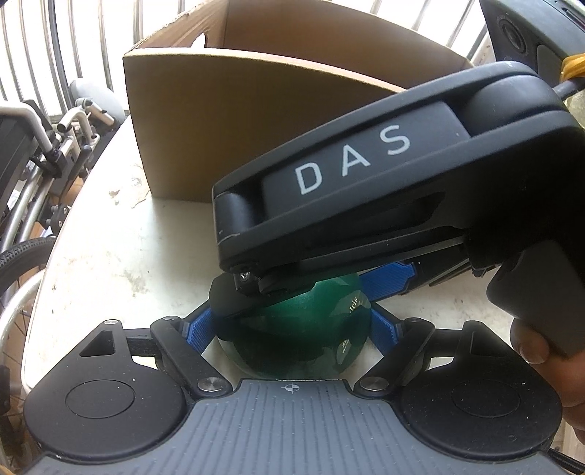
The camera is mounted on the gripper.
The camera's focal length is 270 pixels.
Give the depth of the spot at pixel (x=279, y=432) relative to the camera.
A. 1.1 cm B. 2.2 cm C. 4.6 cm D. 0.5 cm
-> C.
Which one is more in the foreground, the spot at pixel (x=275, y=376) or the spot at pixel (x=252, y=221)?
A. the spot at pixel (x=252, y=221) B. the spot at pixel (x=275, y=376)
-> A.
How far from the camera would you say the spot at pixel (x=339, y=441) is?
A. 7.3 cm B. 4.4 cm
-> B.
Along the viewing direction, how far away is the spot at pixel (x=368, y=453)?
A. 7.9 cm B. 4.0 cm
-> B.
